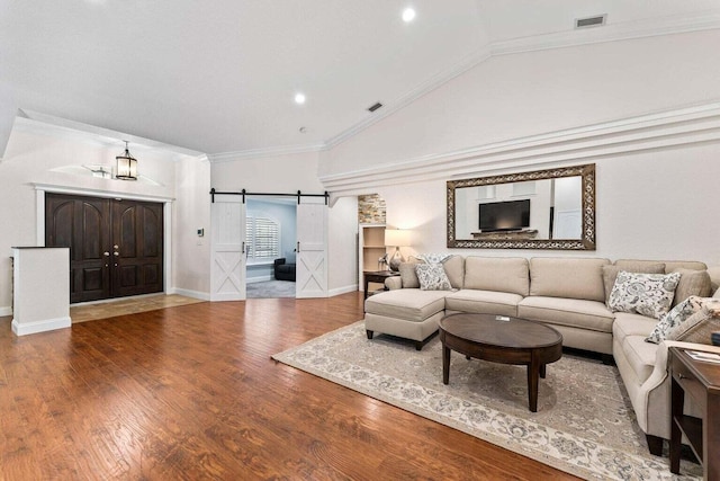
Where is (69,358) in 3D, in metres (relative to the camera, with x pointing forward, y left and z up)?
(3.21, 3.07, -1.25)

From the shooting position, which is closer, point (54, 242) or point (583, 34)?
point (583, 34)

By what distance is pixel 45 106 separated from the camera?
13.0ft

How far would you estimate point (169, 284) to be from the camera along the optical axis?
7.08 metres

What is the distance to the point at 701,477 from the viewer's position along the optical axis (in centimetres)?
160

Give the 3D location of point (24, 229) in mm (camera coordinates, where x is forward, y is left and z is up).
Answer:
(5113, 5649, 189)

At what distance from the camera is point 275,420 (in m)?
2.13

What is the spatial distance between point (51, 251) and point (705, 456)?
6.49 m

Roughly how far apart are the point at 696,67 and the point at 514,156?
1882 millimetres

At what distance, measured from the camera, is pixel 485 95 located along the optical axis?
14.7 ft

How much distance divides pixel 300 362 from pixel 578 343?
2.84 metres

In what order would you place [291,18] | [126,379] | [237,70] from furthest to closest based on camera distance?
1. [237,70]
2. [291,18]
3. [126,379]

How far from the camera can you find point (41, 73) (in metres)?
3.33

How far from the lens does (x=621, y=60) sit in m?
3.61

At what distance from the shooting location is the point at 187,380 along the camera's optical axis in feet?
8.95

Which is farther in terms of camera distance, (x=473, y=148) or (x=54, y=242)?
(x=54, y=242)

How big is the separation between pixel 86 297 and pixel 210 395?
537cm

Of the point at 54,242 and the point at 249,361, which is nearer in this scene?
the point at 249,361

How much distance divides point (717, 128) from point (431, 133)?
3.20 meters

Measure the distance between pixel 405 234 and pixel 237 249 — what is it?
3.54 metres

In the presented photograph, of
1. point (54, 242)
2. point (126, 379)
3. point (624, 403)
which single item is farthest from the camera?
point (54, 242)

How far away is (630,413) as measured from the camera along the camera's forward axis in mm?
2168

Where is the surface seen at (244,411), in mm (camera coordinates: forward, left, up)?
(2238, 849, -1259)
